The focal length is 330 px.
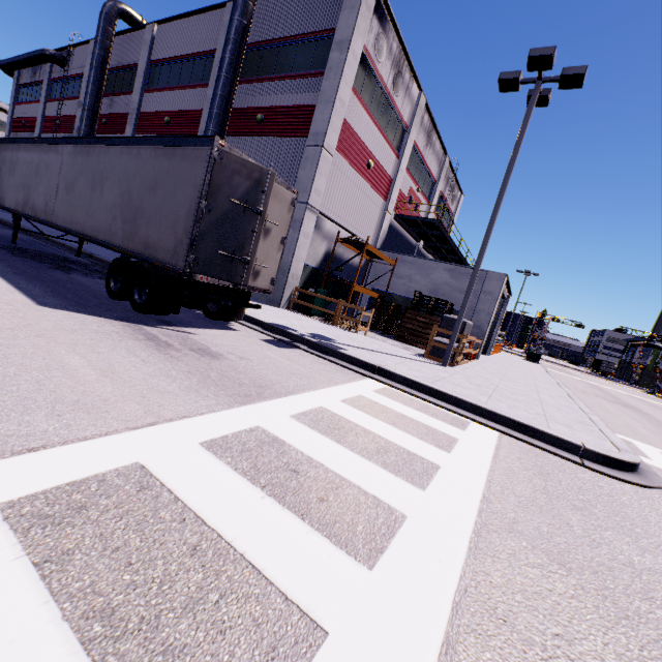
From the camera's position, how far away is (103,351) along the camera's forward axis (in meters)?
4.79

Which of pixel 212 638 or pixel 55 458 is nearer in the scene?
pixel 212 638

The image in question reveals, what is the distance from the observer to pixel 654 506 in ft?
16.2

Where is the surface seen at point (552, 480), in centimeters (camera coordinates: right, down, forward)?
(322, 217, 480)

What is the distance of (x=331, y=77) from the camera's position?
14508 millimetres

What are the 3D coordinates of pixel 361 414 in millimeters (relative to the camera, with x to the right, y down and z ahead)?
(484, 1322, 5254)

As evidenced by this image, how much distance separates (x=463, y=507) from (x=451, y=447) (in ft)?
5.32

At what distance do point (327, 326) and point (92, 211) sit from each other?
8.51 m

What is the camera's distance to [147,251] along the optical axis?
762 cm

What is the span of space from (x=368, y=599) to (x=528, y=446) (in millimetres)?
5326

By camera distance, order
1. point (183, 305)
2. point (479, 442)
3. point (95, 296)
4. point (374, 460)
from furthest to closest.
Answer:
point (183, 305) → point (95, 296) → point (479, 442) → point (374, 460)

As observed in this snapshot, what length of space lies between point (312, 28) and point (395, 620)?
20736 mm

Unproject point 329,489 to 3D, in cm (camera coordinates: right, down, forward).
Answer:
(-1, 145, 303)

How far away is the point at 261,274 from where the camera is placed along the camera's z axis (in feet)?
28.1

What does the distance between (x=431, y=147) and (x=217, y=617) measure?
95.4ft

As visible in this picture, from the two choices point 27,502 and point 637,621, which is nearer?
point 27,502

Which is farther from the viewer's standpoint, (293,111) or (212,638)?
(293,111)

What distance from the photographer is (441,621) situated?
2.03m

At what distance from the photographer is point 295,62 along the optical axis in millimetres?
15984

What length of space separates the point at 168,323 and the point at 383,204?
57.2 ft

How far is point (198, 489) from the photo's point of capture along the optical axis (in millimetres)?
2545

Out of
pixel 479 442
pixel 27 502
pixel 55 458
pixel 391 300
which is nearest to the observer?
pixel 27 502

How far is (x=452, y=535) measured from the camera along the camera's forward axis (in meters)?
2.88
